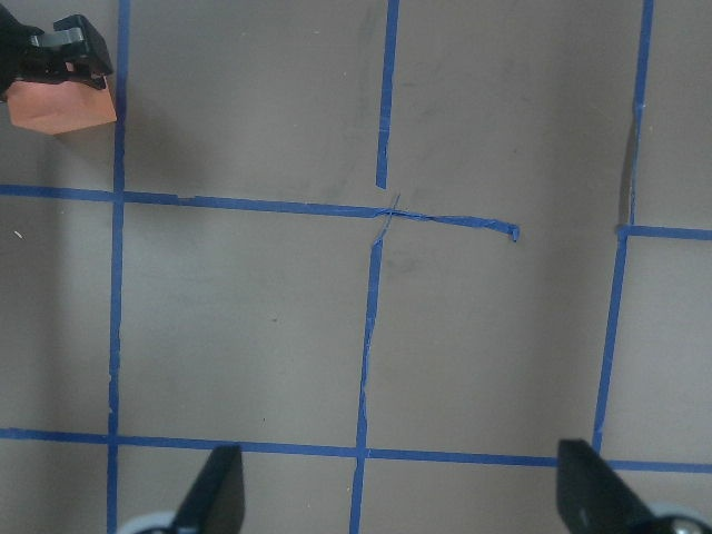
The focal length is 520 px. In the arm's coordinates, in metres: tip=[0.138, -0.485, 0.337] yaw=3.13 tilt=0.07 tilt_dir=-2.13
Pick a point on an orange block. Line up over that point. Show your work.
Orange block: pixel (70, 106)
Where the gripper would land: (361, 312)
Offset right in the image ≈ -0.232 m
Offset up in the image ≈ 0.183 m
Image right, in the arm's axes = (cos(yaw), sin(yaw)) = (cos(3.13), sin(3.13)) = (-1.000, 0.012)
Image up, in the arm's axes = (-sin(yaw), cos(yaw)) = (-0.012, -1.000)
Move = offset right × image right + offset up × image up = -0.232 × (-1.000, 0.012) + 0.183 × (-0.012, -1.000) = (0.230, -0.186) m
Goal = tip + move = (0.138, -0.485) + (0.230, -0.186) = (0.368, -0.671) m
Distance to move = √(0.230² + (-0.186)²) = 0.296 m
Lined up before the move (within 0.02 m)? 0.296 ≥ 0.02, so no
